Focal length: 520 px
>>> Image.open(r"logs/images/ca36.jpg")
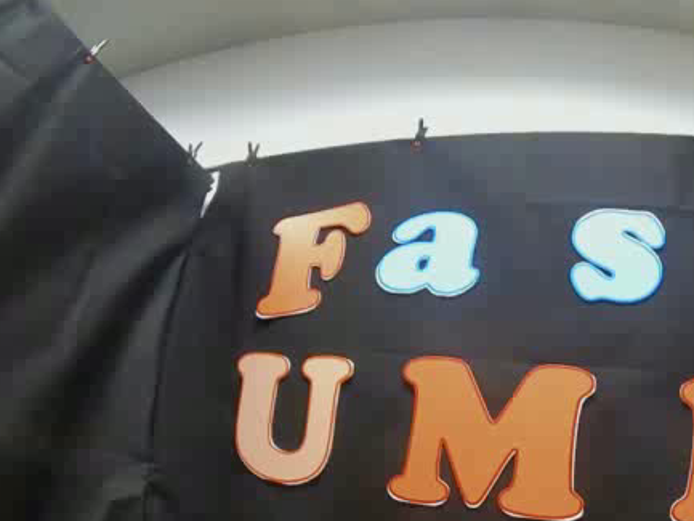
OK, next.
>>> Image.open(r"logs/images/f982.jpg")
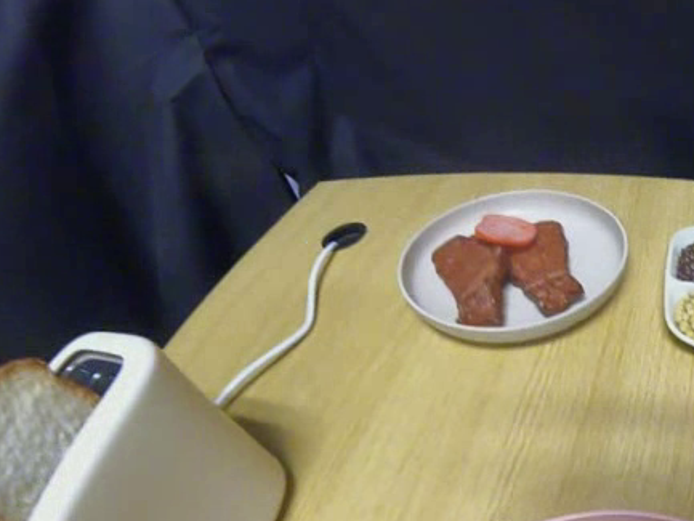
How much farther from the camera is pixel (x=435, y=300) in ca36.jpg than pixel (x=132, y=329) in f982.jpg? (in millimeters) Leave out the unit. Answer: 147
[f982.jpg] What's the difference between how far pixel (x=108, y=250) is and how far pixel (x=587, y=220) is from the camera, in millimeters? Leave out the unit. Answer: 457
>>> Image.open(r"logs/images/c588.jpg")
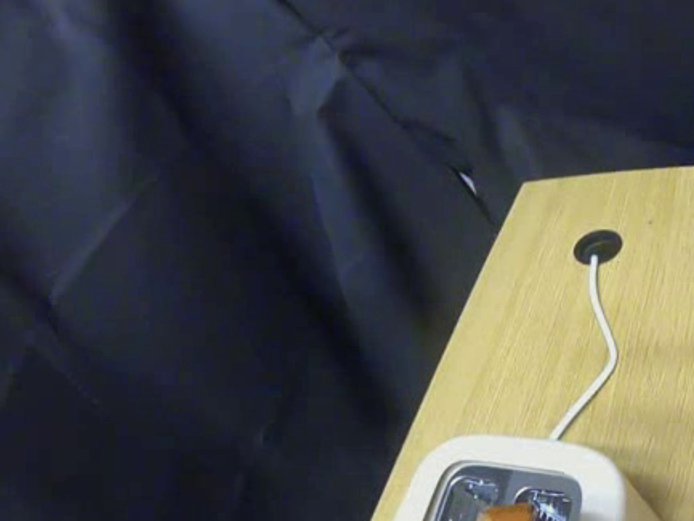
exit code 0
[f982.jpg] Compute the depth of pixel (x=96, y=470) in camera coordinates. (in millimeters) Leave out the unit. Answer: 221
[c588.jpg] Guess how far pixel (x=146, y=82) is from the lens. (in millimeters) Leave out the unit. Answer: 758
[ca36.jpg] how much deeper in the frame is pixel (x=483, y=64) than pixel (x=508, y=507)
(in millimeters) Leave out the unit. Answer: 1216
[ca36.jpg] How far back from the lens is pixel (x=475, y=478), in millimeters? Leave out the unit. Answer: 839
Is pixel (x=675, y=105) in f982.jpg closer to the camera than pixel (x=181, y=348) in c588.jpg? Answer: Yes.
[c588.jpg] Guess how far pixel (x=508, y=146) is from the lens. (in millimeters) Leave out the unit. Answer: 912
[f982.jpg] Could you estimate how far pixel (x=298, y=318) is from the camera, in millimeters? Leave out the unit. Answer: 540
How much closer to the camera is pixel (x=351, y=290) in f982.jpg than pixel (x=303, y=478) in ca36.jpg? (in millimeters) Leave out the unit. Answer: 473
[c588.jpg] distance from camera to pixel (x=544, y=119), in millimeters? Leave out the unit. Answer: 819
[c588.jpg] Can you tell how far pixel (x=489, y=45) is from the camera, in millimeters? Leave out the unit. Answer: 757
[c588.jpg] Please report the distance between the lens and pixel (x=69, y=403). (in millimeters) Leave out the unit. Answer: 638
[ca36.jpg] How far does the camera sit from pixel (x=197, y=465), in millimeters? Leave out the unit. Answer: 1179
